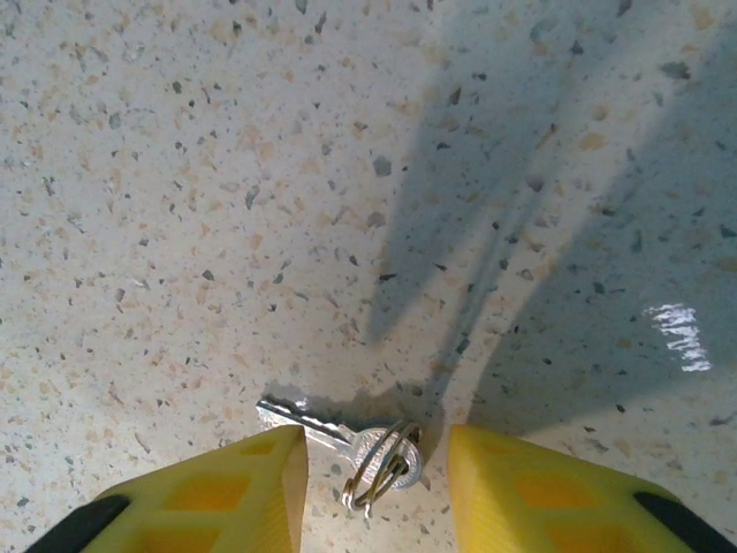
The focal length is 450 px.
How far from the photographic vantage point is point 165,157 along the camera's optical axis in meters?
0.098

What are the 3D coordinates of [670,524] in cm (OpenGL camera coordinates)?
(3.8, -3.1, -5.6)

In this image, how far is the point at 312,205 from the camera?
3.60 inches

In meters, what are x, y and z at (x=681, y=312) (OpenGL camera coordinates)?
(0.054, -0.006, -0.078)

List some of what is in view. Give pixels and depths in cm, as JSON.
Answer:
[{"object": "key", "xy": [327, 429], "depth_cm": 10.1}]

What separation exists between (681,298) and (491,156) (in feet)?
0.136

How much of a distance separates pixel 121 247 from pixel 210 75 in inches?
1.78

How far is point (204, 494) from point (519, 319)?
63 millimetres

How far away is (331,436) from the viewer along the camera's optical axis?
10.1 centimetres

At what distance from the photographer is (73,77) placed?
0.100 meters

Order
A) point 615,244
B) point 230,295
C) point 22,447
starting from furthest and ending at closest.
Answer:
point 22,447 → point 230,295 → point 615,244

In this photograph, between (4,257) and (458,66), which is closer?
(458,66)

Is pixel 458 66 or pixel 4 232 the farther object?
pixel 4 232

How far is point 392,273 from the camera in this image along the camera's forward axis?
9.0 cm

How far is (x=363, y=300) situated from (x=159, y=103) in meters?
0.061

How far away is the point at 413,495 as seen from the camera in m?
0.100

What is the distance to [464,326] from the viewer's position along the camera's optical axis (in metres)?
0.089

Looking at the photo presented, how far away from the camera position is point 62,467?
12.7 cm
